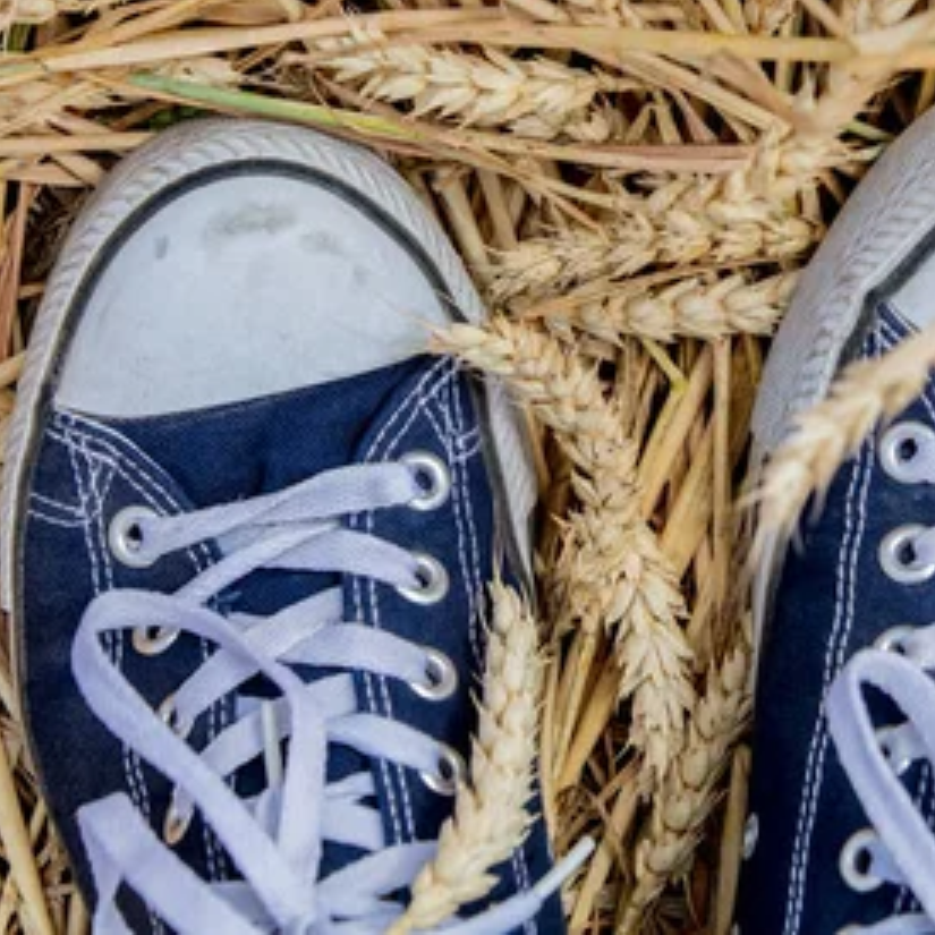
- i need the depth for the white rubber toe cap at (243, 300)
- 20.5 inches.
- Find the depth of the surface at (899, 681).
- 20.1 inches.
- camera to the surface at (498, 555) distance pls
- 21.1 inches.
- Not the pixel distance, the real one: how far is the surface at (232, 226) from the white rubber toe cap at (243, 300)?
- 0.6 inches.
